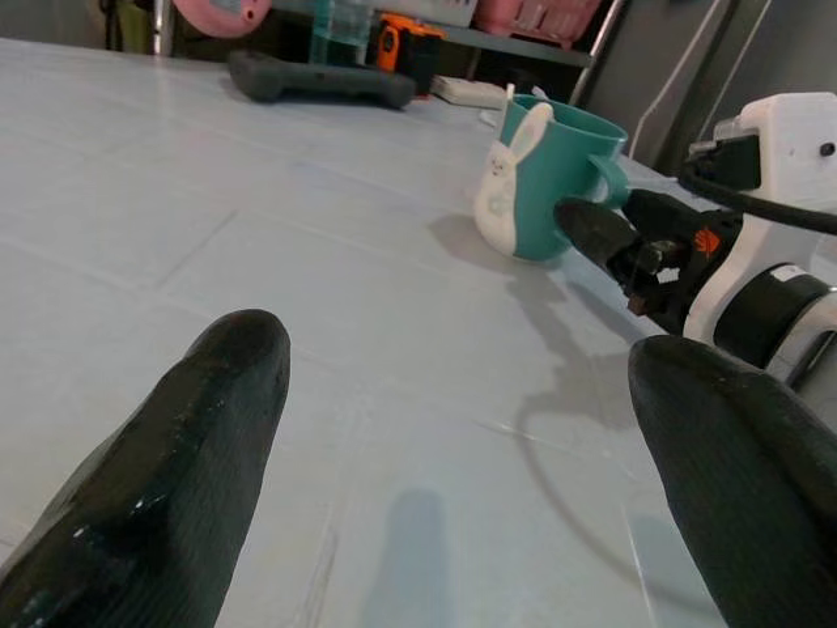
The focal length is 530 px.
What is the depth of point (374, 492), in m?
0.182
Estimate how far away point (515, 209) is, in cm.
34.6
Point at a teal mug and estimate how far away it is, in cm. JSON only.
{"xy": [556, 151], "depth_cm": 31.8}
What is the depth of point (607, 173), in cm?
30.8
